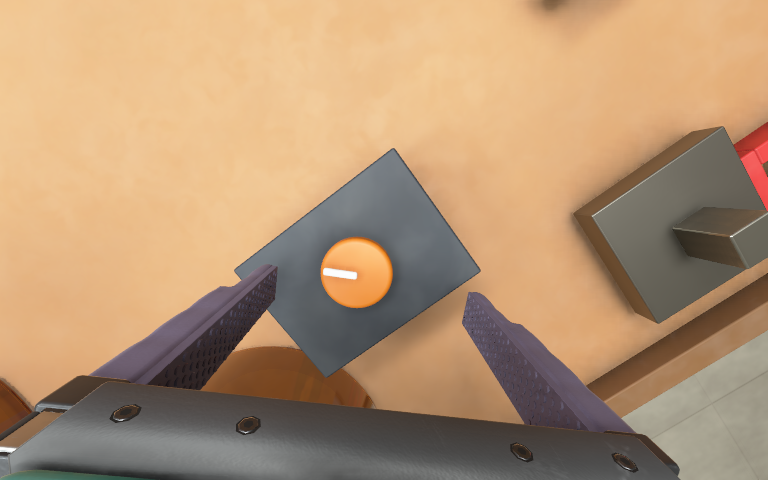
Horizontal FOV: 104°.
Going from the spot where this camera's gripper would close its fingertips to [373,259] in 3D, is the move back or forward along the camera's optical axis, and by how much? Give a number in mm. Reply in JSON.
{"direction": "forward", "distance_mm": 23}

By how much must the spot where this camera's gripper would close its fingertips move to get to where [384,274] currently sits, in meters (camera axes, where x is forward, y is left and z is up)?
(0.025, -0.008, 0.011)

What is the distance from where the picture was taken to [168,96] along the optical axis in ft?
0.987

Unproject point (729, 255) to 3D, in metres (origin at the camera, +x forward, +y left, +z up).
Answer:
(0.248, -0.285, -0.013)

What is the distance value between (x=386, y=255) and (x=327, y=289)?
0.053 meters

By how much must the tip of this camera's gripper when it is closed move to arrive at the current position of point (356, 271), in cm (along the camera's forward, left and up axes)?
(2.4, 1.3, 1.4)

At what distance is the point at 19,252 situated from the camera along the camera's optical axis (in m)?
0.328

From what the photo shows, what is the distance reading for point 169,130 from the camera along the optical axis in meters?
0.306

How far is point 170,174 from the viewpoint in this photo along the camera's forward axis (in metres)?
0.314

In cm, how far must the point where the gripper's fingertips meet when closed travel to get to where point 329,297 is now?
5.4

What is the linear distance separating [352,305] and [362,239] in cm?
5.2

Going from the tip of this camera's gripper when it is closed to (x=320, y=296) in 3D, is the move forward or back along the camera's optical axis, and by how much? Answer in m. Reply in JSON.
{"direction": "forward", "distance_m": 0.039}

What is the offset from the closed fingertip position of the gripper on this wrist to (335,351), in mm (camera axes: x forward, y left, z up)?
(47, 33, -56)

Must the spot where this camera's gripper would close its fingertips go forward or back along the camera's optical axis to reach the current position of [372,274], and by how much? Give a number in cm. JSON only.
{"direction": "forward", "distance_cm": 2.5}

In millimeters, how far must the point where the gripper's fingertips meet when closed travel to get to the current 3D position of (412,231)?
61

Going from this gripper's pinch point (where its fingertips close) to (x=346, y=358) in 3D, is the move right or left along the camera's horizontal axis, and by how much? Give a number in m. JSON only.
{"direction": "left", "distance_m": 0.024}

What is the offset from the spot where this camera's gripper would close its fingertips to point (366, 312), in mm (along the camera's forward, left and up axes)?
(42, 7, -22)

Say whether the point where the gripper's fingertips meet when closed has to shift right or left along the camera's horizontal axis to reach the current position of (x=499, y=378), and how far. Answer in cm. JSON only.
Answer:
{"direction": "right", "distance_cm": 6.5}

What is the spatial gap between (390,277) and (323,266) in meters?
0.052

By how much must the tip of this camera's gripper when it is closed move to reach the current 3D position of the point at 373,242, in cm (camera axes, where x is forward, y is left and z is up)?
(2.4, 0.0, 3.6)
